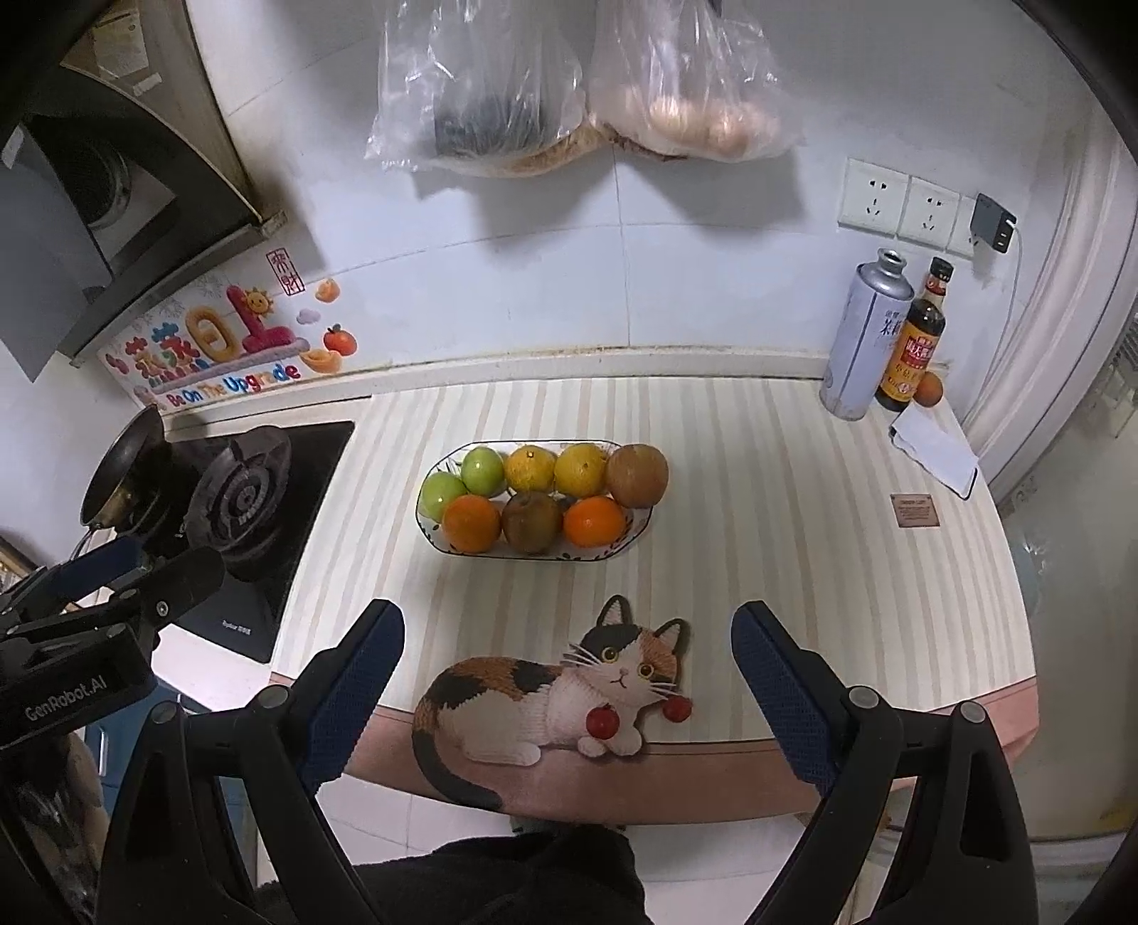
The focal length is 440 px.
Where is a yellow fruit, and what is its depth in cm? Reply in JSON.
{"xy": [531, 464], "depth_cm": 48.1}
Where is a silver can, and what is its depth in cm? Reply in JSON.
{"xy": [879, 300], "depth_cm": 37.3}
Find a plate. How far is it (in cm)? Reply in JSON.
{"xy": [562, 551], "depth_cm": 45.9}
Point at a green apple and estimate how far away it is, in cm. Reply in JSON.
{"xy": [440, 489], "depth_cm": 48.0}
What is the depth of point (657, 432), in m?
0.557
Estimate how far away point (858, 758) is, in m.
0.051
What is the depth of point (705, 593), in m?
0.430
